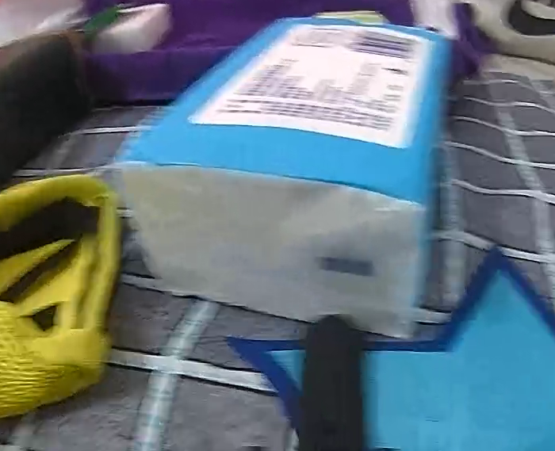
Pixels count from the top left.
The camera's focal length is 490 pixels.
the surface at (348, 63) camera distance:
181 mm.
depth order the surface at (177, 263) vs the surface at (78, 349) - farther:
The surface at (177, 263).
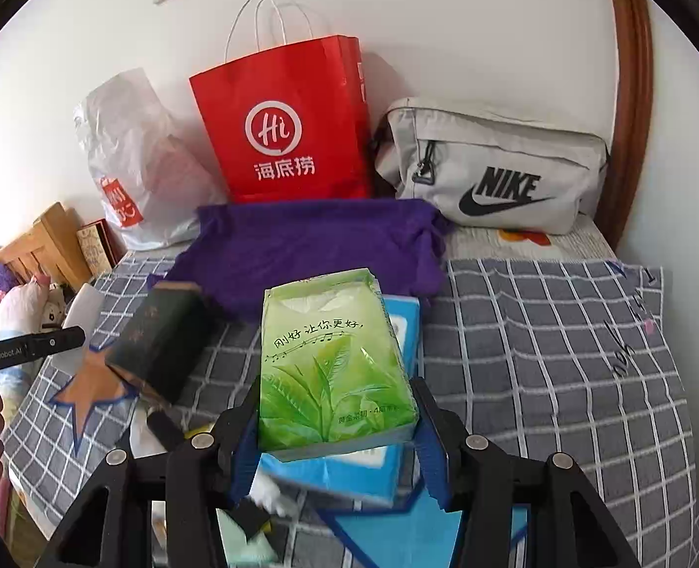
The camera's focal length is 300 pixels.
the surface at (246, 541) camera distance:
140 mm.
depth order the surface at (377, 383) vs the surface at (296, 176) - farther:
The surface at (296, 176).
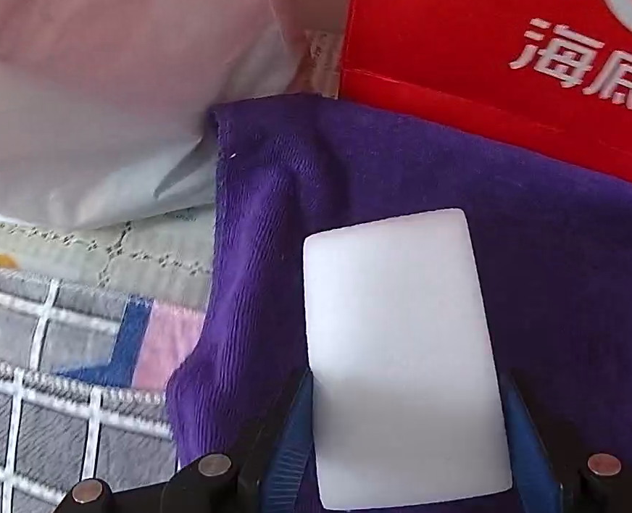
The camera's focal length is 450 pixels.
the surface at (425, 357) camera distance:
105 mm.
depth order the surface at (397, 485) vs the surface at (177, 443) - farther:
The surface at (177, 443).
